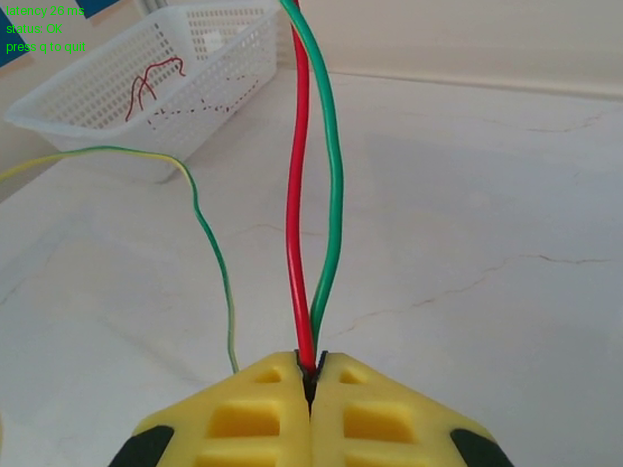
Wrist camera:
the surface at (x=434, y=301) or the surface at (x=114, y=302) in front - the surface at (x=434, y=301)
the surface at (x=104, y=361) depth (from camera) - 375 mm
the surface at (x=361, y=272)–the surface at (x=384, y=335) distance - 63 mm
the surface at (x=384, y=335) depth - 332 mm
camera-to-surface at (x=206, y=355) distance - 356 mm
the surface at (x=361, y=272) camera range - 377 mm
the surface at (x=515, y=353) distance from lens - 300 mm
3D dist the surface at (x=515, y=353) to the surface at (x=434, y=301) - 67 mm
